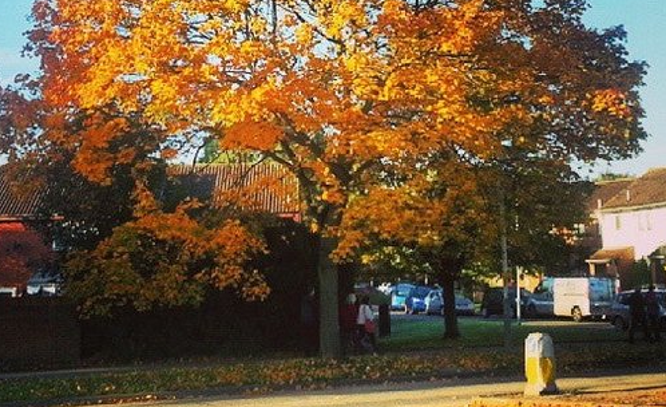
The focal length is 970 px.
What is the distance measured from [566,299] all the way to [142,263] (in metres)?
28.6

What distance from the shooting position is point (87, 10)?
70.9 feet

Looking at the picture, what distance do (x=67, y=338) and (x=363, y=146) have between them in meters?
14.3

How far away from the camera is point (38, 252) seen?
155 ft

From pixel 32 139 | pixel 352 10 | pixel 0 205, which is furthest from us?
pixel 0 205

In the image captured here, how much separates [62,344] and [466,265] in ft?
51.1

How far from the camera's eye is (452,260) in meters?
35.9

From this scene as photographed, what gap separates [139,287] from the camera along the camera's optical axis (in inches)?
978

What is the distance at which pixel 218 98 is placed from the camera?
65.2 feet

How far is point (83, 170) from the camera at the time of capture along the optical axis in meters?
22.2

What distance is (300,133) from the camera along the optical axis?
2173cm

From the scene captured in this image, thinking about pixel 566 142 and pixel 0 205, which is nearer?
pixel 566 142

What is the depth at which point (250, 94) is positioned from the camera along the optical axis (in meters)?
19.5

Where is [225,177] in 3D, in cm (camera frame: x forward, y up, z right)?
(2915, 78, -324)

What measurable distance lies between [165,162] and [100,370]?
6.43 metres

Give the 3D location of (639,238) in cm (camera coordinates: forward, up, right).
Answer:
(6742, -244, 2119)

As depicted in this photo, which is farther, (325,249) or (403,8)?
(325,249)

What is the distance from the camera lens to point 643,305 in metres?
31.1

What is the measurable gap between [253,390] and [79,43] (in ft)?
27.8

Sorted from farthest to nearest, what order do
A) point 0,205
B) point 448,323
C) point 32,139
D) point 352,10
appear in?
1. point 0,205
2. point 448,323
3. point 32,139
4. point 352,10

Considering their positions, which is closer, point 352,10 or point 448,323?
point 352,10

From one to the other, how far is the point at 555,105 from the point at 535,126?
1396 mm

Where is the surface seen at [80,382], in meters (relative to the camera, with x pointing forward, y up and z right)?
(21.53, -3.96, -5.59)
